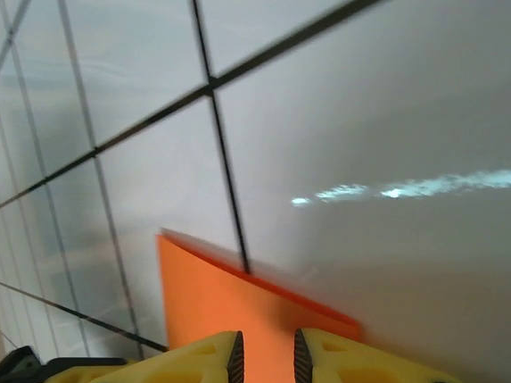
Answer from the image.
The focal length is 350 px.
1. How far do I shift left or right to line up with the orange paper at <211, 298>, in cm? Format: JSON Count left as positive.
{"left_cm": 2.0}
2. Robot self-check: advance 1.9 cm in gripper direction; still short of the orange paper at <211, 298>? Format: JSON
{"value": true}
